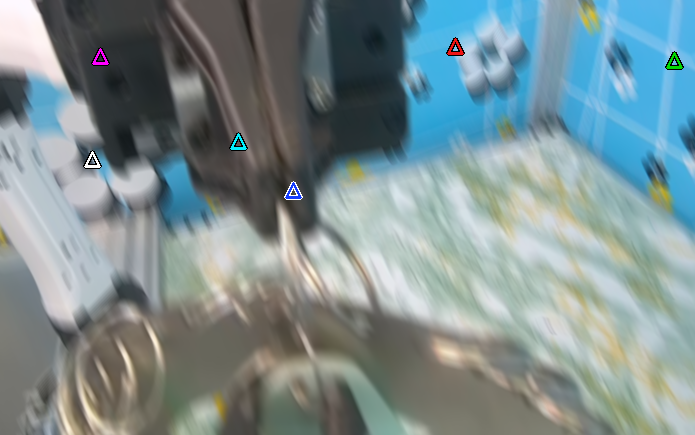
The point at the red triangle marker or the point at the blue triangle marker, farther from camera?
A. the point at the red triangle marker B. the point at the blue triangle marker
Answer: A
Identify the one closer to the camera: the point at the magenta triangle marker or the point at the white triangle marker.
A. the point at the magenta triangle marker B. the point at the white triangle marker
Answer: A
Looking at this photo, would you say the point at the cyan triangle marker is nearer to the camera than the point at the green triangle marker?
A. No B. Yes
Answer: B
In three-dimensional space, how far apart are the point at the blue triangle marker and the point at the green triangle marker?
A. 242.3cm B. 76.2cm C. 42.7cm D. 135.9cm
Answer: B
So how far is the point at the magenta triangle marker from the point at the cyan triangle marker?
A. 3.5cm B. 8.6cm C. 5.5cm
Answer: C
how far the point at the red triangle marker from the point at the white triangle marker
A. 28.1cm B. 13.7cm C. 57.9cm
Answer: C
